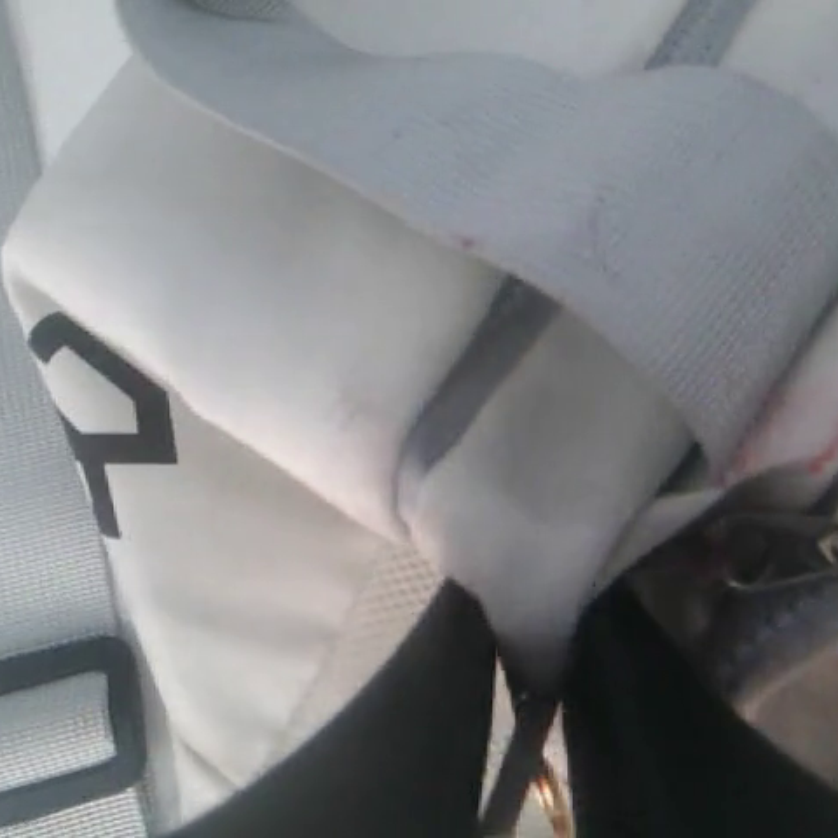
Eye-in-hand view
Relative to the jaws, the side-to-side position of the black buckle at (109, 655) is 0.083 m left.
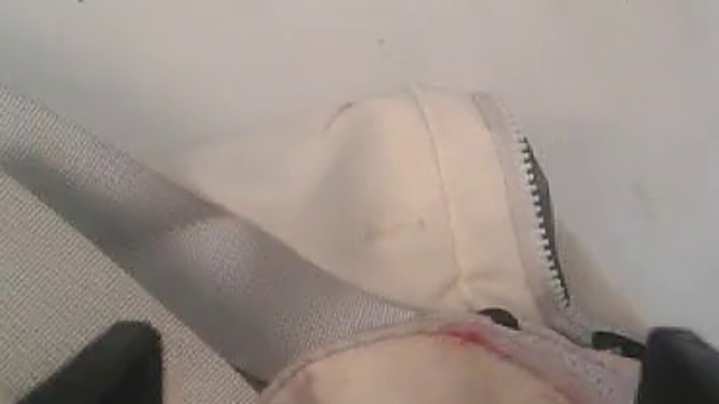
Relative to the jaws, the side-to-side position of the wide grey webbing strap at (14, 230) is 0.105 m left.
